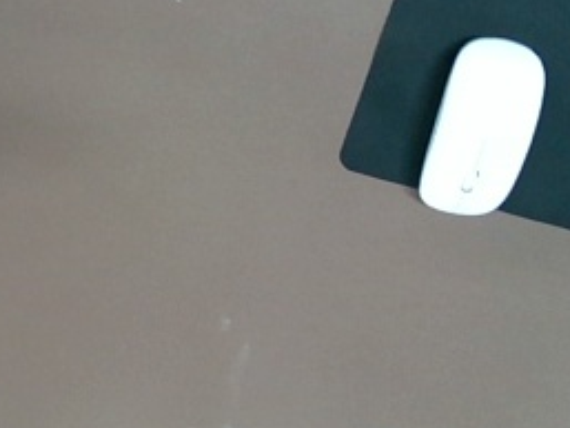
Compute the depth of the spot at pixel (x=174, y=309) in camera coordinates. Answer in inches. approximately 22.8 inches
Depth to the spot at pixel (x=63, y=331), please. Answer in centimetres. approximately 57.7 centimetres
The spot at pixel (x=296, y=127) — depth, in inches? approximately 21.3 inches
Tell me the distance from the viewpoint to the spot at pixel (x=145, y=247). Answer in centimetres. approximately 56.0 centimetres
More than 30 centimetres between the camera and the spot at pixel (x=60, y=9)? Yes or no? yes
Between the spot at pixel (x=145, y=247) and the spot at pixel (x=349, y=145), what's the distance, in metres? approximately 0.147 metres
